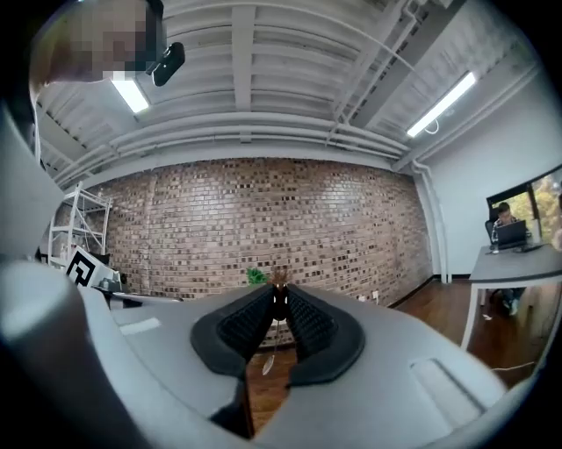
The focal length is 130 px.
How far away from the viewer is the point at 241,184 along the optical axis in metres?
1.512

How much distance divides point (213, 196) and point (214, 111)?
1.123 metres

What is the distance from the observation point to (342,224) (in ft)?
5.238

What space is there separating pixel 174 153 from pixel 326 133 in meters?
2.080

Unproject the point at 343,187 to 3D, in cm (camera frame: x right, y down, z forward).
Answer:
(86.4, -45.9, 174.3)

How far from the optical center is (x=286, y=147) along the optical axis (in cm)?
173.9

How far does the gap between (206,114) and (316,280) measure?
2.165 meters

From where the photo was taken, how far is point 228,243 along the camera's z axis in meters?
1.333

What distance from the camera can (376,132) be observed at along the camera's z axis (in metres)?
1.788

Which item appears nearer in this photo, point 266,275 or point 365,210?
point 266,275

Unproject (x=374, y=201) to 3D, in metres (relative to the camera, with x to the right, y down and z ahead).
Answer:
(1.412, -0.285, 1.790)

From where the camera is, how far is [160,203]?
1.280 meters

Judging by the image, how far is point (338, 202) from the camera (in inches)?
65.63

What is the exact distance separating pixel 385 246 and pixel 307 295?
216.9 cm

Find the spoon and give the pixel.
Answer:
(268, 367)

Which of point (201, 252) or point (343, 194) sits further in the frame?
point (343, 194)

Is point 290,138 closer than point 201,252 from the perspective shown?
No

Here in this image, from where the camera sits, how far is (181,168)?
1429 mm
